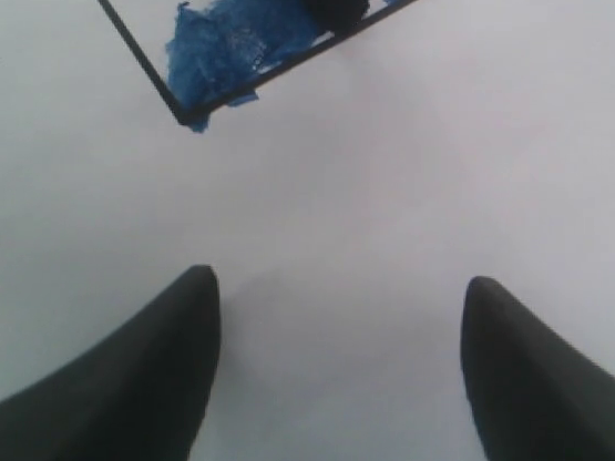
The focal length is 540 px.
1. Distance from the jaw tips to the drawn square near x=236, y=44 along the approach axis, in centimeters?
~6.3 centimeters
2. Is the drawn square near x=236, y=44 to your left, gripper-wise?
yes
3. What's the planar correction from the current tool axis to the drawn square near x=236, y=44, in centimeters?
left 3.2 centimeters; up 5.7 centimeters
